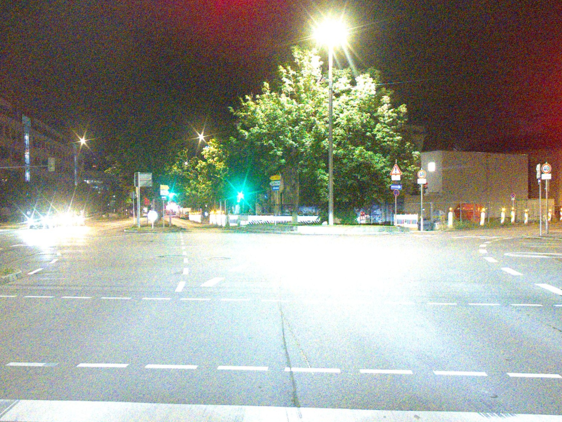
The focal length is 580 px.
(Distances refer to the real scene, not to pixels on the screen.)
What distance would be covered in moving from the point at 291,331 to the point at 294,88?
35.4 meters

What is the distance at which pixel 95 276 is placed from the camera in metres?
13.7

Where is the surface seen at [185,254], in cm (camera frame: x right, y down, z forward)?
(-323, 142, 1972)

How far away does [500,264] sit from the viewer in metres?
15.6

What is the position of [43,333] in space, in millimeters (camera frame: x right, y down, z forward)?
(-2934, 1444, 7231)

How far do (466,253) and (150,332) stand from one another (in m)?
14.2

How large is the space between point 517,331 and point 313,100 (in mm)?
37172

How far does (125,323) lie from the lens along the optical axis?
7.94 m

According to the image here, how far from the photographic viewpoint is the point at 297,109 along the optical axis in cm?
4039

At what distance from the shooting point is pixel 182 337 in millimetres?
7017

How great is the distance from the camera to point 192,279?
12.8 m

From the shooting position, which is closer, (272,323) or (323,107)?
(272,323)

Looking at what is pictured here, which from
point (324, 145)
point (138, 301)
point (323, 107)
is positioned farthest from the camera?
point (323, 107)

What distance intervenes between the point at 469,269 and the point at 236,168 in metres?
41.9

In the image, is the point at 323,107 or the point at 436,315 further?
the point at 323,107

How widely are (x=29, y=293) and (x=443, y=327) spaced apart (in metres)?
7.36

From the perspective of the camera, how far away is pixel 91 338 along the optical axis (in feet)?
23.2

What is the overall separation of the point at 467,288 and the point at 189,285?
551cm

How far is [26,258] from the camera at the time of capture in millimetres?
18707

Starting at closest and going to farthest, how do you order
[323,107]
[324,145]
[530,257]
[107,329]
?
[107,329] → [530,257] → [324,145] → [323,107]

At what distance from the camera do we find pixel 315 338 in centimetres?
708

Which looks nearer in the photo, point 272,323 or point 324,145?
point 272,323

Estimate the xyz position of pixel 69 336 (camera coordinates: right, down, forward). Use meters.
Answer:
(-2.57, 1.46, 7.13)
